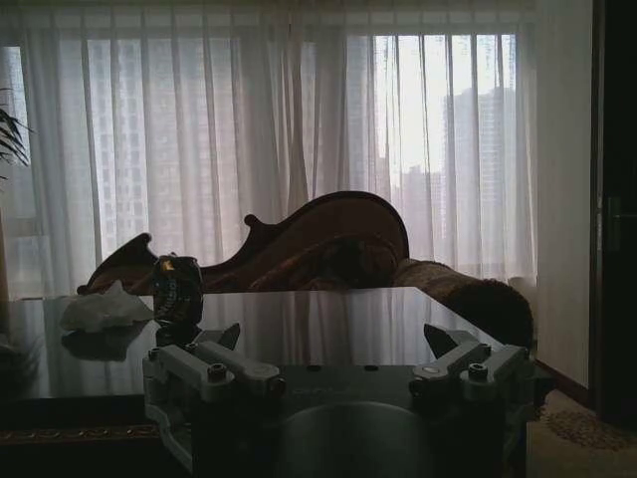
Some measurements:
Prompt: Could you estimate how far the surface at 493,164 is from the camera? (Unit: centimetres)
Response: Close to 261.5 cm.

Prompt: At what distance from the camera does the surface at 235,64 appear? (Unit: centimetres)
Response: Its depth is about 250.5 cm.

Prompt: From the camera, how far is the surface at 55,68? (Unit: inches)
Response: 97.0 in or so.

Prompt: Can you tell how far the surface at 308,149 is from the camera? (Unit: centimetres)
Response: Its depth is about 256.8 cm.

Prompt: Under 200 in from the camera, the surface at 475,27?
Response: Yep.

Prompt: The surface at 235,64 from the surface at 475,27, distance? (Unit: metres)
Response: 1.605 m or so.

